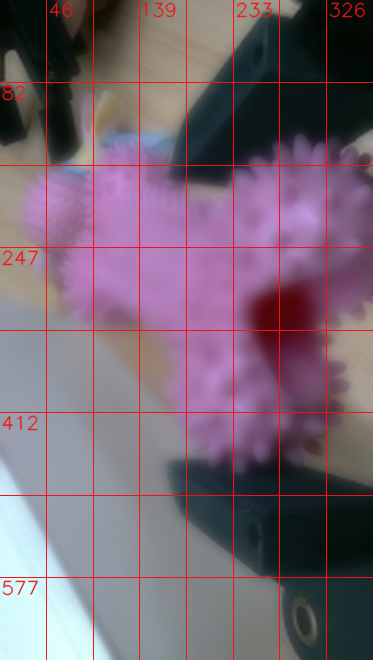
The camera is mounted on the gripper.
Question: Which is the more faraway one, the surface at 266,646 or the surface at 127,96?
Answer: surface at 127,96

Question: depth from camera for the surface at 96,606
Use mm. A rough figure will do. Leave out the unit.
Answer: 144

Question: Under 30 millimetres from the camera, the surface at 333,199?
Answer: Nope

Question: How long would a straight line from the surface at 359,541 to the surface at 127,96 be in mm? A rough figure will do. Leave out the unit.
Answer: 362

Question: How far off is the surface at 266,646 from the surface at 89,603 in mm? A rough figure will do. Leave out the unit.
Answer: 87

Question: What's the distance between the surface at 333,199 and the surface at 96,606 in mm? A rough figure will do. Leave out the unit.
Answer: 129

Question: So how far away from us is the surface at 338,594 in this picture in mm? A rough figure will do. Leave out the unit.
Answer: 59

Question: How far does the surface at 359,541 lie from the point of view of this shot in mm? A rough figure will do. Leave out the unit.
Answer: 71

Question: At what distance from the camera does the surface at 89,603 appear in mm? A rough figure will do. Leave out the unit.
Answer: 143

